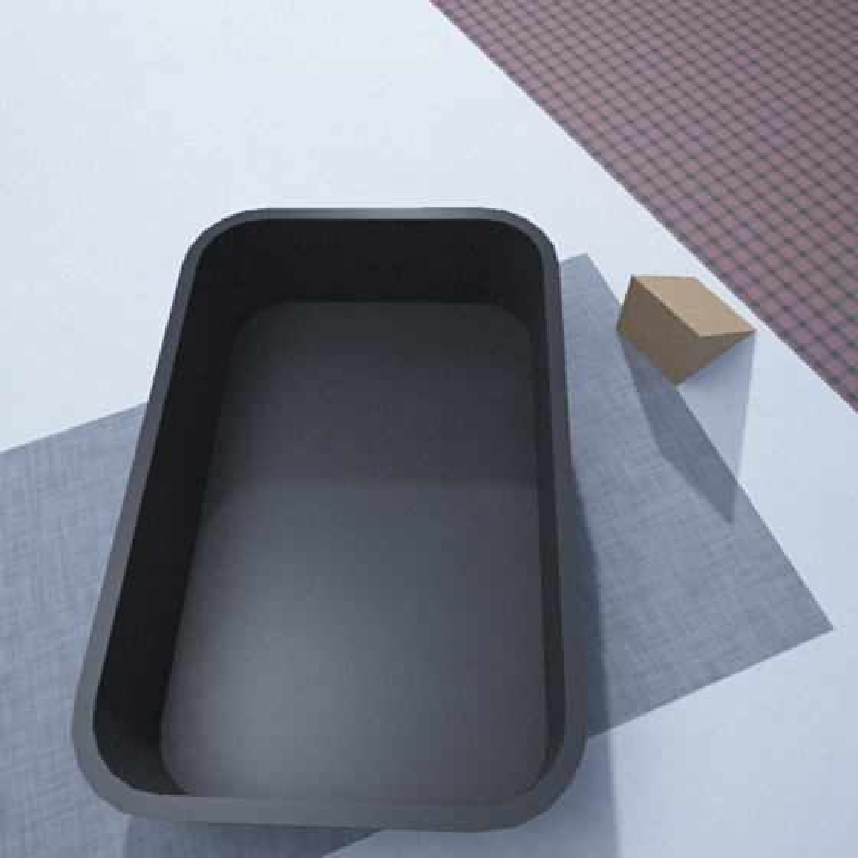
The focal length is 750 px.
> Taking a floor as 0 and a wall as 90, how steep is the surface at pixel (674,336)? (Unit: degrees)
90°
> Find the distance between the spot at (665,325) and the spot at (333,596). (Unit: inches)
8.0in
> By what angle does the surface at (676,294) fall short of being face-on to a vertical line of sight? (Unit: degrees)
37°
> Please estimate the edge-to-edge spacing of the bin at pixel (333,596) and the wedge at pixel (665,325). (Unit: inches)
1.6in
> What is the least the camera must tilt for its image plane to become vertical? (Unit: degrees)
61°
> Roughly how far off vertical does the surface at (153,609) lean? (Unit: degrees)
0°
